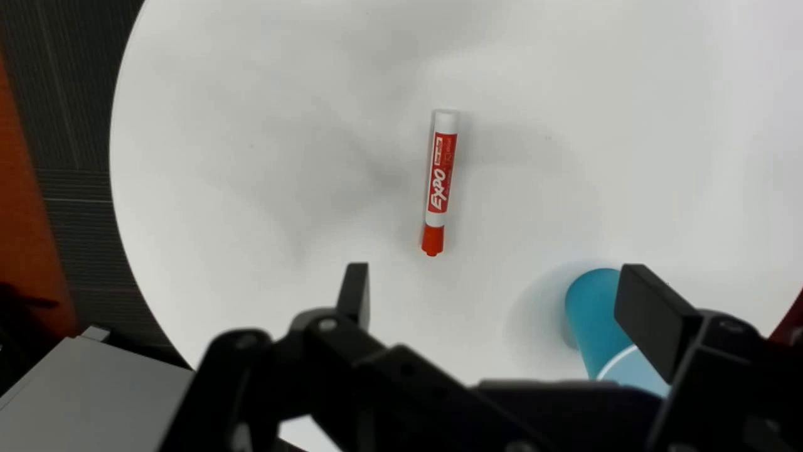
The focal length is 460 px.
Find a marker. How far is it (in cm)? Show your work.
Position in the image: (442, 182)
Endpoints: (433, 256), (446, 111)
Size in pixels = sqrt((446 - 433)**2 + (256 - 111)**2) = 146 px
Real size ~ 12.0 cm
Distance = focal length * real size / size in pixels = 460 * 12.0 / 146 = 37.8 cm
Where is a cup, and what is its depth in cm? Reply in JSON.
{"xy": [596, 314], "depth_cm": 36.6}
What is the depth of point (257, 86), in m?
0.337
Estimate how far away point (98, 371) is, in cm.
114.1
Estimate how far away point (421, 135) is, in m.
0.355
